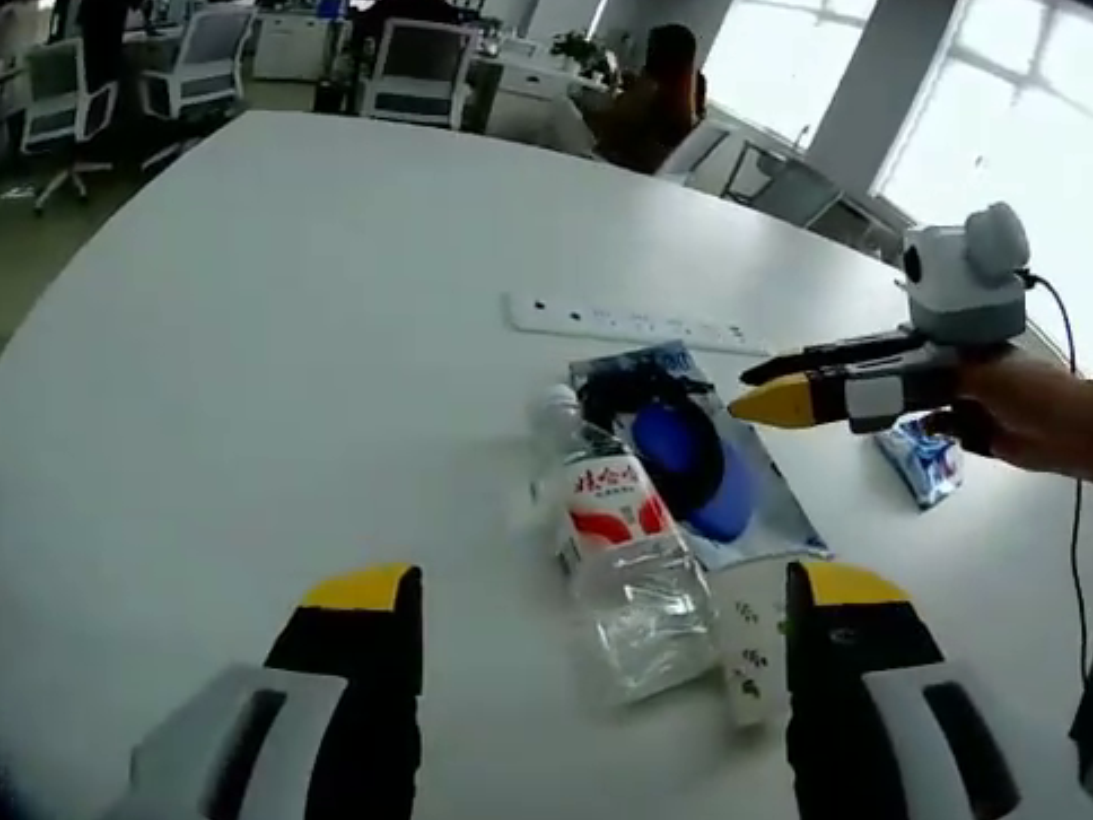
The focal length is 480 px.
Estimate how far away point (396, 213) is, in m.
0.466
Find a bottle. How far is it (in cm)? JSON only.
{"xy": [640, 588], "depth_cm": 19.1}
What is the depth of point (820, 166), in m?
2.769
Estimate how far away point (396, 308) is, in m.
0.346
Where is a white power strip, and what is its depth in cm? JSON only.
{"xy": [529, 312], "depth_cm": 40.4}
